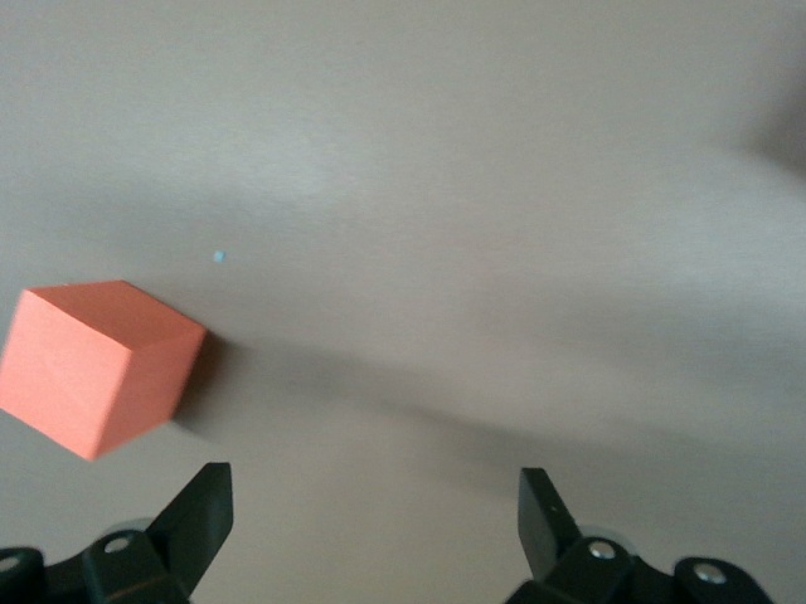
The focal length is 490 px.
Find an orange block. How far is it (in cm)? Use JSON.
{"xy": [98, 357], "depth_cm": 22.2}
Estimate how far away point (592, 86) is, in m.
0.23
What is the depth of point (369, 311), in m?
0.26
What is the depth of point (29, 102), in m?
0.27
